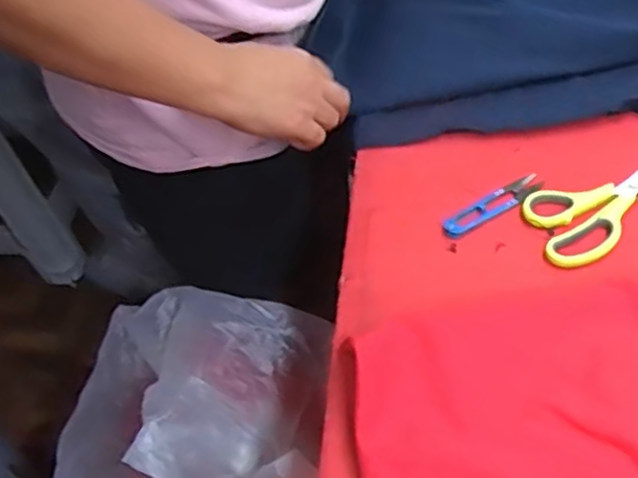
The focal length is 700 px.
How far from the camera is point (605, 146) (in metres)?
0.64

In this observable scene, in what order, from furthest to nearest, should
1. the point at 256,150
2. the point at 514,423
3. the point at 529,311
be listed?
1. the point at 256,150
2. the point at 529,311
3. the point at 514,423

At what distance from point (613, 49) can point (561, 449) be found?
1.391 feet

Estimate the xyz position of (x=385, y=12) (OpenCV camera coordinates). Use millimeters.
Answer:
(73, -250, 770)

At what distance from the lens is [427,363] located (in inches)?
20.06

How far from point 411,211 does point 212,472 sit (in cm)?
32.4

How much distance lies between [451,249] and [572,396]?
0.16 metres

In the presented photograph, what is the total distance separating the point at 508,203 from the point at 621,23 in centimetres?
25.0

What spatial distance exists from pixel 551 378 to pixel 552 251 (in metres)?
0.12

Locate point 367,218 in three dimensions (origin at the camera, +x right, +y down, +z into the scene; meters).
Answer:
(0.044, -0.018, 0.626)

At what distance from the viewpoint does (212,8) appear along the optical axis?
2.047 ft

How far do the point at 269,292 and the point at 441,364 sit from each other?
43.9cm

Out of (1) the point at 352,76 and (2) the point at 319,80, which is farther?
(1) the point at 352,76

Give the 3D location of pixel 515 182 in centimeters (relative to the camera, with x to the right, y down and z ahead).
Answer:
(17.9, -5.2, 63.0)

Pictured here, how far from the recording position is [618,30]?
695 millimetres

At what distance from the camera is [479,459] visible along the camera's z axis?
466 millimetres

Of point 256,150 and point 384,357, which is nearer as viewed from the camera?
point 384,357

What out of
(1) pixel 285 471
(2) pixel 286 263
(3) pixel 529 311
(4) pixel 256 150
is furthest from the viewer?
(2) pixel 286 263

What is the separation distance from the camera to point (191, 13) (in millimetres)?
616

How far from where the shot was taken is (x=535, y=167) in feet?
2.10

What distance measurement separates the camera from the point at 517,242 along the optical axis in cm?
58.7

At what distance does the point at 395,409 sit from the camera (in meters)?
0.49
